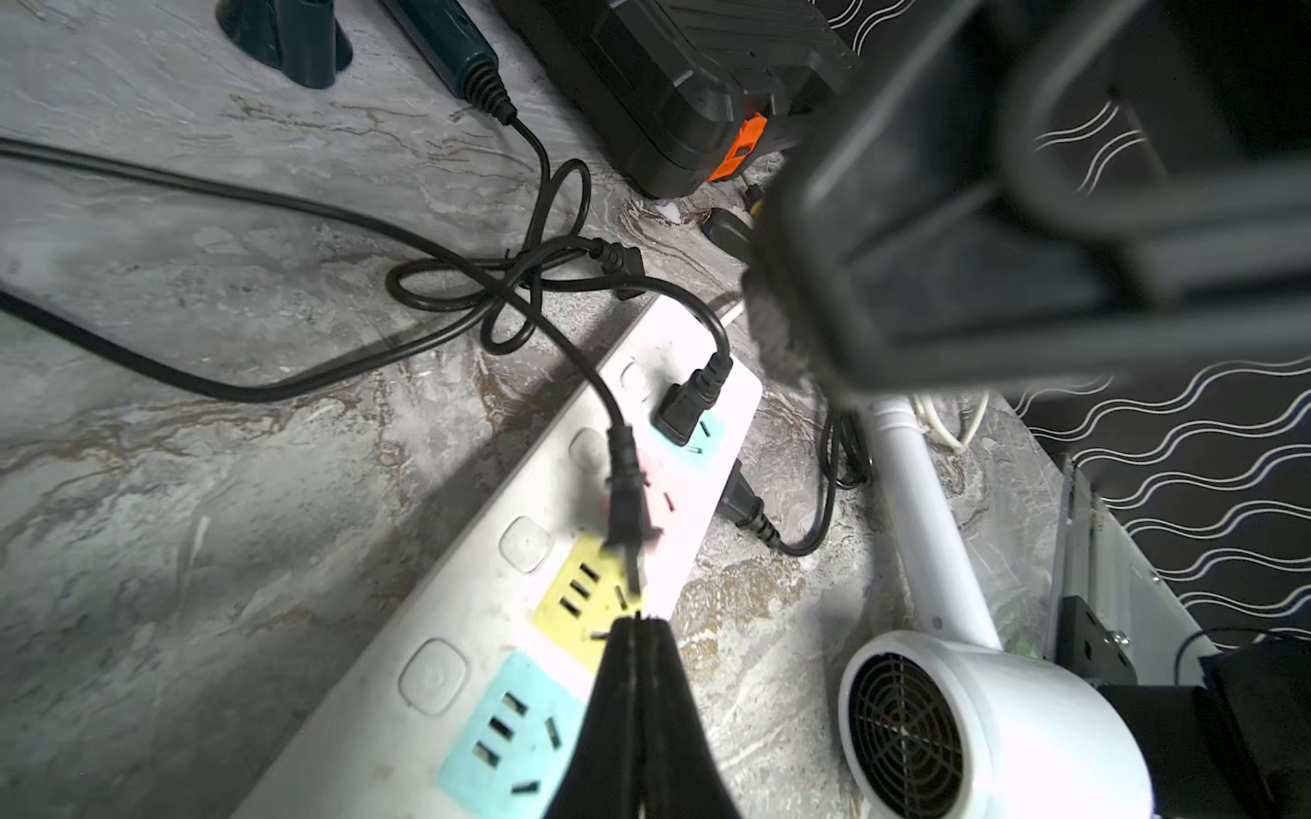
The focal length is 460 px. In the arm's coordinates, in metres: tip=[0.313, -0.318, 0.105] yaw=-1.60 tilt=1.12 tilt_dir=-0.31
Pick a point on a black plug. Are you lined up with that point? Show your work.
Black plug: pixel (630, 530)
Spot straight below the gripper: (546, 665)
Error right in the image ≈ 0.023 m
Error up in the image ≈ 0.040 m
Image right, in the arm's axes = (cos(yaw), sin(yaw)) = (cos(-1.60), sin(-1.60)) = (-0.029, -1.000)
Image up, in the arm's axes = (-sin(yaw), cos(yaw)) = (1.000, -0.029)
Move = error right × image right + error up × image up = 0.023 × (-0.029, -1.000) + 0.040 × (1.000, -0.029) = (0.039, -0.024) m
Target = tip + move = (0.313, -0.318) + (0.039, -0.024) = (0.352, -0.342) m
Distance to move = √(0.039² + (-0.024)²) = 0.046 m
Lined up (within 0.02 m)? 0.046 ≥ 0.02, so no
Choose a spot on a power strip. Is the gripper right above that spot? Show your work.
Power strip: pixel (444, 729)
Spot straight below the gripper: (546, 665)
Error right in the image ≈ -0.027 m
Error up in the image ≈ -0.014 m
Image right, in the arm's axes = (cos(yaw), sin(yaw)) = (cos(-1.60), sin(-1.60)) = (-0.029, -1.000)
Image up, in the arm's axes = (-sin(yaw), cos(yaw)) = (1.000, -0.029)
Move = error right × image right + error up × image up = -0.027 × (-0.029, -1.000) + (-0.014) × (1.000, -0.029) = (-0.013, 0.027) m
Target = tip + move = (0.313, -0.318) + (-0.013, 0.027) = (0.300, -0.291) m
Distance to move = √((-0.013)² + 0.027²) = 0.030 m
Lined up (within 0.02 m)? 0.030 ≥ 0.02, so no
